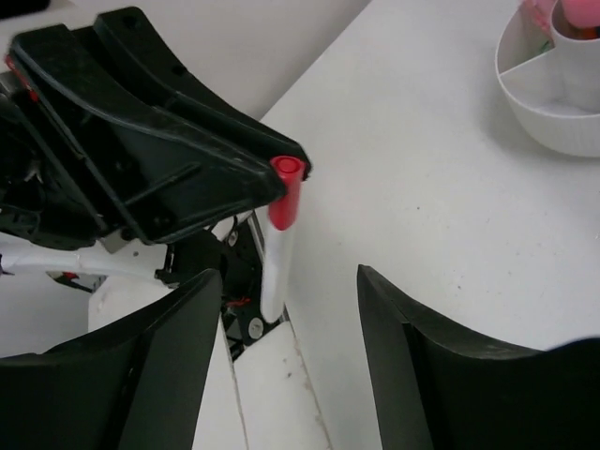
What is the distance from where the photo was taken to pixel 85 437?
2.41 inches

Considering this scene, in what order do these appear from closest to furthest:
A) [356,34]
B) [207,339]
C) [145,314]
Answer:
[145,314], [207,339], [356,34]

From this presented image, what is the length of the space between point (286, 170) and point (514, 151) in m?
0.330

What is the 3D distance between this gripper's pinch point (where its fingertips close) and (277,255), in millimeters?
29

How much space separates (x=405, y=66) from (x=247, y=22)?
27.2 centimetres

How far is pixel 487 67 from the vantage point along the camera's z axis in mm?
424

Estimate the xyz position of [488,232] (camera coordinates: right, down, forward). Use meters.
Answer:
(0.189, 0.004, 0.371)

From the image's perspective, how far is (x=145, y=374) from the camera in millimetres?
78

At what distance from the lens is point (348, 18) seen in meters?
0.647

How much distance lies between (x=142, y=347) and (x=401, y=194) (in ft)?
1.346

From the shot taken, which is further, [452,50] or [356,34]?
[356,34]

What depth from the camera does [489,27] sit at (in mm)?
436

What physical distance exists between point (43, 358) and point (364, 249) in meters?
0.419

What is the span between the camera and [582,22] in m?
0.249

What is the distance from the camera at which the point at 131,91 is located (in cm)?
17.2

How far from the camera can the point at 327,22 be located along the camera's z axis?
0.639 metres

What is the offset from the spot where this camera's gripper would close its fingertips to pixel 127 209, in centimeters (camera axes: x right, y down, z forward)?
(-7.5, -2.8, 2.0)

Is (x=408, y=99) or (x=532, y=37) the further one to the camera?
(x=408, y=99)

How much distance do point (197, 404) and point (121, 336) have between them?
0.152ft

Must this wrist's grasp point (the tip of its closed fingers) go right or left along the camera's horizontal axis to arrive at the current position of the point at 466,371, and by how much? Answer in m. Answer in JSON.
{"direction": "right", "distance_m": 0.028}

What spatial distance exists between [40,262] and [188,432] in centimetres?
42.0

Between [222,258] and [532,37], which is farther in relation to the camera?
[222,258]

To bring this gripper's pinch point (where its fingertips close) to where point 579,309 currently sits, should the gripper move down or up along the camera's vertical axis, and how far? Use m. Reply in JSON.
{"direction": "down", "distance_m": 0.049}

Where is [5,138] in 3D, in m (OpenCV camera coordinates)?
(-0.163, -0.049, 0.202)

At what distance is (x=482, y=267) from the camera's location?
0.365 meters

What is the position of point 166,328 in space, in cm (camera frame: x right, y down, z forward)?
(-3.3, 2.5, 9.0)

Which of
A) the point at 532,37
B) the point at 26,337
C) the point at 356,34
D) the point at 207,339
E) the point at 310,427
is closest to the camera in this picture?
the point at 207,339
